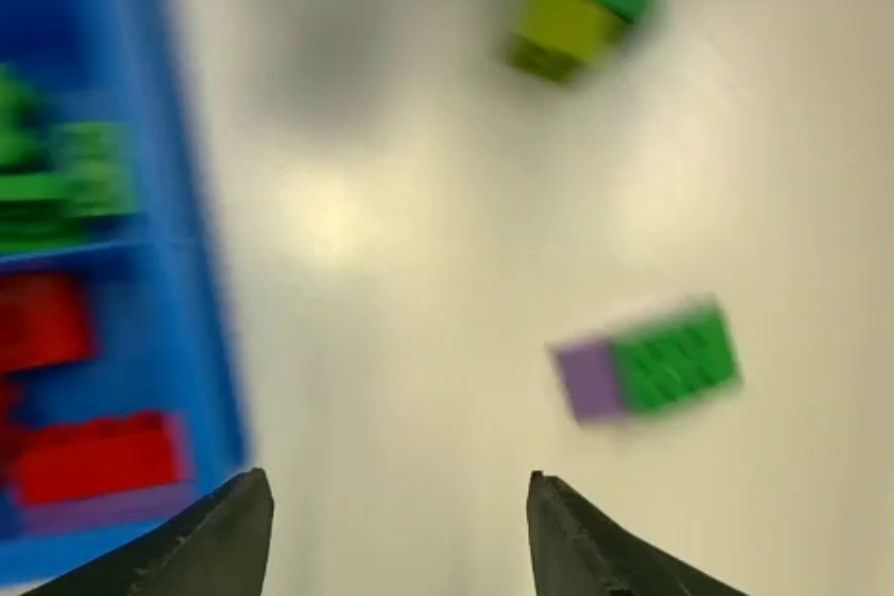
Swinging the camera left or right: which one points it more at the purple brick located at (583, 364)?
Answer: right
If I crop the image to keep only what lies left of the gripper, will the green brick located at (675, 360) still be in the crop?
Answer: no
